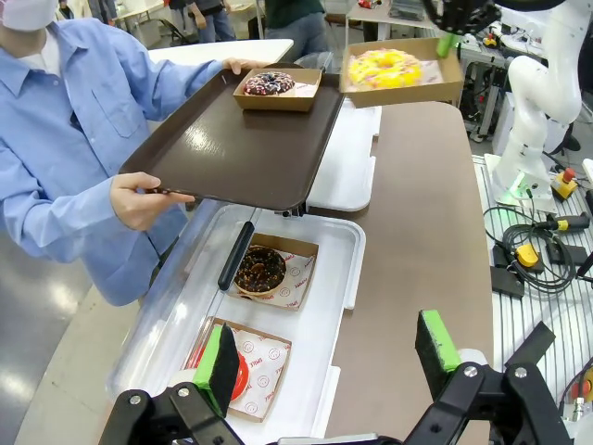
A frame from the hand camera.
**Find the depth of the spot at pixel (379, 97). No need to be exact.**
37 cm or so.

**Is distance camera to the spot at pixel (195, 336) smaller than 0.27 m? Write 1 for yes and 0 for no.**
0

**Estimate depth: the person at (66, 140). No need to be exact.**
About 45 cm from the camera.

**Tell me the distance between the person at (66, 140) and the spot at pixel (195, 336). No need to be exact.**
Around 39 cm.

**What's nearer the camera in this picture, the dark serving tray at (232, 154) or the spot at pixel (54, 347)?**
Closer: the dark serving tray at (232, 154)

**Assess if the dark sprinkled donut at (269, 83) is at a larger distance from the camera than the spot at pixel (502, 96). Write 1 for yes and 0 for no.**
0

